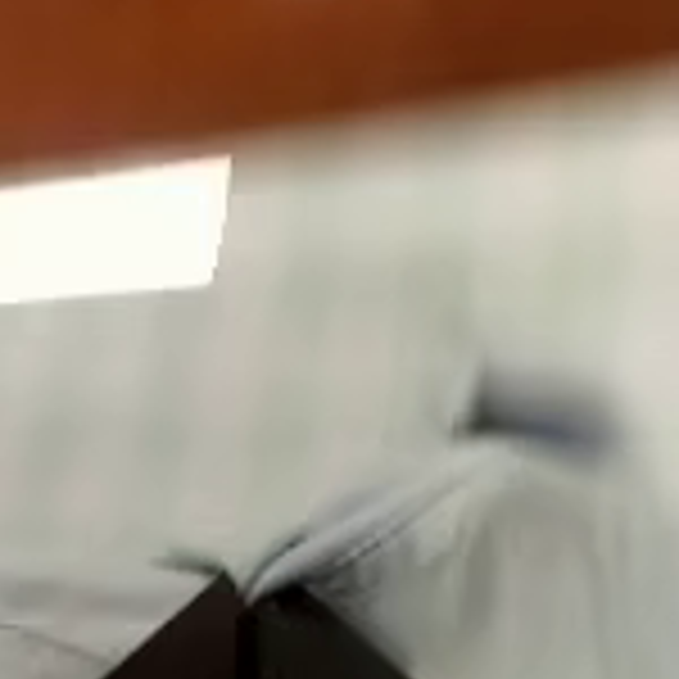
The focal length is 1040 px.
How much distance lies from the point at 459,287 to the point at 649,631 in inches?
8.43

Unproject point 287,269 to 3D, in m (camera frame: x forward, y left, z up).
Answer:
(0.648, 0.033, 0.044)

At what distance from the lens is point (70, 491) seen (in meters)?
0.63

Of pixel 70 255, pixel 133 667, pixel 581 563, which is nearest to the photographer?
pixel 133 667

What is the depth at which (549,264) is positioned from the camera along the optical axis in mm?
591

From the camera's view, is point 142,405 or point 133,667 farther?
point 142,405

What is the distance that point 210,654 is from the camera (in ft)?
0.49

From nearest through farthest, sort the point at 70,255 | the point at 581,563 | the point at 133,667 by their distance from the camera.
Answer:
1. the point at 133,667
2. the point at 581,563
3. the point at 70,255

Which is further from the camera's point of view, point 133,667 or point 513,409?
point 513,409

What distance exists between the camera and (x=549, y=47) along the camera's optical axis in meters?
0.60

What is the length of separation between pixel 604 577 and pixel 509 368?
0.406ft

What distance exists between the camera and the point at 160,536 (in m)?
0.59

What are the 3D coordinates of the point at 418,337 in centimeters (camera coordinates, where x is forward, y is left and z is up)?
(59.7, -4.5, 0.1)

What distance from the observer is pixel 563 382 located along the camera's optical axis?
1.838 feet

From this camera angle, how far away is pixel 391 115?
659mm

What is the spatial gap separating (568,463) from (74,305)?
1.110 ft

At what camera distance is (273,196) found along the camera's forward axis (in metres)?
0.68

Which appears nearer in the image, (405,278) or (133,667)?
(133,667)

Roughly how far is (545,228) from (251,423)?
201 mm

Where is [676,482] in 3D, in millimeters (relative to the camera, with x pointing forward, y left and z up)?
(519, -163, -70)

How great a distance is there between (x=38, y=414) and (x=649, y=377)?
37.1cm

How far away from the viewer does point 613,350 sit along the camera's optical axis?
0.56m

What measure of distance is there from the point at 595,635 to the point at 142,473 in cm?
27.5
